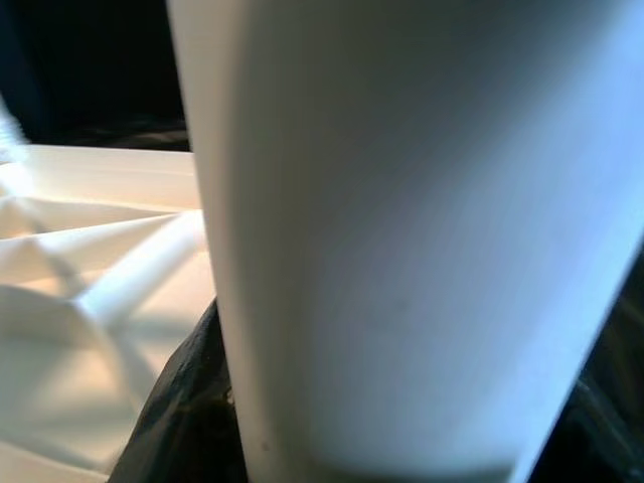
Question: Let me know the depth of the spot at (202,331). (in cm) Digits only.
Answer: 6.8

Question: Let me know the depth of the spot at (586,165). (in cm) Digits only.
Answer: 4.3

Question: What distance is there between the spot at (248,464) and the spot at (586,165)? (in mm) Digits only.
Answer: 61

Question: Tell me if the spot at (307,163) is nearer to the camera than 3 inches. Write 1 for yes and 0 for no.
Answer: 1

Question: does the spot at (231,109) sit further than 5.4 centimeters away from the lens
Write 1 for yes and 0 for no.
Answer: 0

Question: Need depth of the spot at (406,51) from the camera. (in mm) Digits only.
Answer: 37

